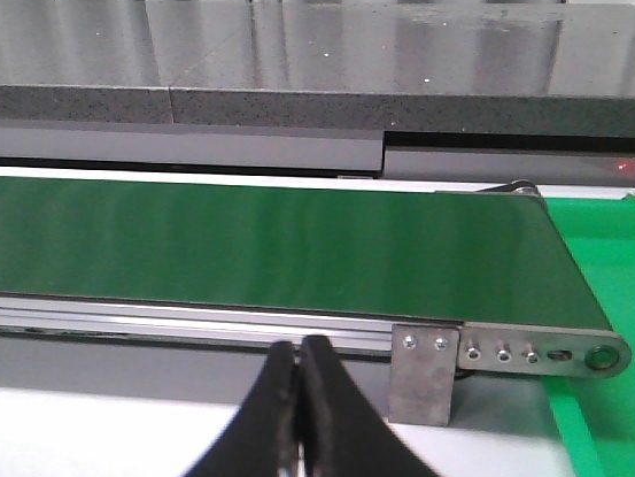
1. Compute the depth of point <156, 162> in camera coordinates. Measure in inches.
~24.7 inches
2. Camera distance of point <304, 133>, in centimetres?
~59.1 centimetres
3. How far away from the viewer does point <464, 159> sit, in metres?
~0.597 metres
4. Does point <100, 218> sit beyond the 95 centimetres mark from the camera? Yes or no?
no
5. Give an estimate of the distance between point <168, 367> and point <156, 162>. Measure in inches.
~12.8 inches
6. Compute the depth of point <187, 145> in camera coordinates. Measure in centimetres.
~61.0 centimetres
